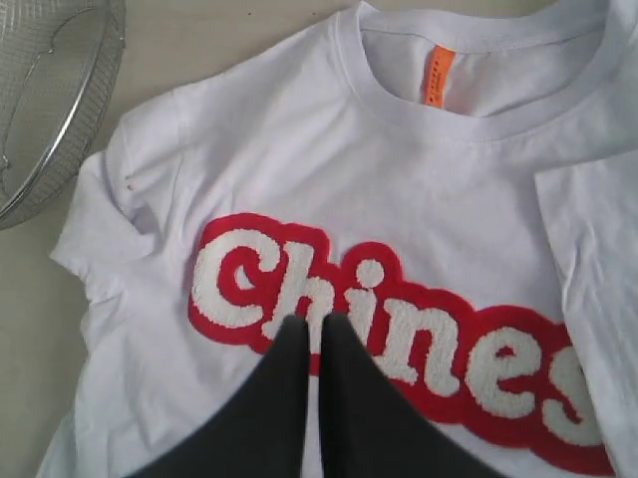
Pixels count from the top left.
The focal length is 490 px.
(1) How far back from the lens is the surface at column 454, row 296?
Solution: 27.5 cm from the camera.
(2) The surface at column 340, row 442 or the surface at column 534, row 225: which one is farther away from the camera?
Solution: The surface at column 534, row 225 is further.
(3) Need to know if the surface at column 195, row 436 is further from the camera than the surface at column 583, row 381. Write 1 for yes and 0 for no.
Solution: 0
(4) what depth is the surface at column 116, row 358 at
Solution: I'd estimate 32.8 cm.
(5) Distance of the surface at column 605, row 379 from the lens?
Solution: Roughly 23.2 cm.
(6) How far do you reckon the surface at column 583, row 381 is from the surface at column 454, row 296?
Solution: Roughly 7.2 cm.
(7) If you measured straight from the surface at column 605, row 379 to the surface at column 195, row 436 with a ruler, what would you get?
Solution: Around 22.8 cm, point to point.
